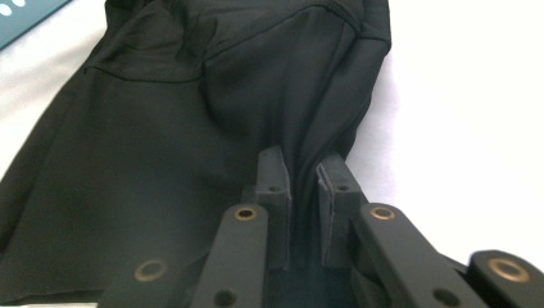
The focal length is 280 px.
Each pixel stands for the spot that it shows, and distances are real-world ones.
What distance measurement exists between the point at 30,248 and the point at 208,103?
0.125m

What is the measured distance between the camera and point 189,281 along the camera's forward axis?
2.47 inches

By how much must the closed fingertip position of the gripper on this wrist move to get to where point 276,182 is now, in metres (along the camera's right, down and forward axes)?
(-0.007, 0.002, -0.027)

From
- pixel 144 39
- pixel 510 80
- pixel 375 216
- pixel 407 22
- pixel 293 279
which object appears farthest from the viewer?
pixel 144 39

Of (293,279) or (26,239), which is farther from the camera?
(26,239)

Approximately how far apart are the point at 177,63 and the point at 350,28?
0.390 feet

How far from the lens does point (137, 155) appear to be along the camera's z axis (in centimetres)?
16.7

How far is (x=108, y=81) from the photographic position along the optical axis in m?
0.196

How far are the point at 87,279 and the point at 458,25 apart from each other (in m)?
0.236

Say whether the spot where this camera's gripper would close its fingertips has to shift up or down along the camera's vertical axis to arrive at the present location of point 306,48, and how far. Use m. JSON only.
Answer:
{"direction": "up", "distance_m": 0.059}

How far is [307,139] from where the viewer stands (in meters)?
0.115

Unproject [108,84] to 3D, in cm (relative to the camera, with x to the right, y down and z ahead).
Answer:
(-11.5, -4.9, 19.5)

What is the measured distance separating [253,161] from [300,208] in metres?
0.051

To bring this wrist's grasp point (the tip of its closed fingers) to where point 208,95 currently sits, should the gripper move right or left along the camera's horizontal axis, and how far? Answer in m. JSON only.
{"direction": "left", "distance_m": 0.047}

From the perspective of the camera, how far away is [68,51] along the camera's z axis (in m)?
0.243

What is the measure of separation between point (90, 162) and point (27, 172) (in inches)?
1.75

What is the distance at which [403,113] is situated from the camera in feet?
0.446

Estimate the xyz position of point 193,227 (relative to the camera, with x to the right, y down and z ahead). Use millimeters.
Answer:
(-39, 37, 140)

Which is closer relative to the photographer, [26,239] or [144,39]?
[26,239]

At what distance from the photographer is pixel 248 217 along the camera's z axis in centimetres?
7.2

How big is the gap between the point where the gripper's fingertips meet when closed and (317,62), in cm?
5.3

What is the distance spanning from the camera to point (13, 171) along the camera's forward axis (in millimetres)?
177

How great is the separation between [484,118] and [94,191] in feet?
0.680

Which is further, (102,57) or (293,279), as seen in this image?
(102,57)

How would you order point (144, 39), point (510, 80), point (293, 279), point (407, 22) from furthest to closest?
1. point (144, 39)
2. point (407, 22)
3. point (510, 80)
4. point (293, 279)

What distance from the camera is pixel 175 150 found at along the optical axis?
0.533 ft

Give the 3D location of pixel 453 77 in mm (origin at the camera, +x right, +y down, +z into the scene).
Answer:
(91, -38, 139)
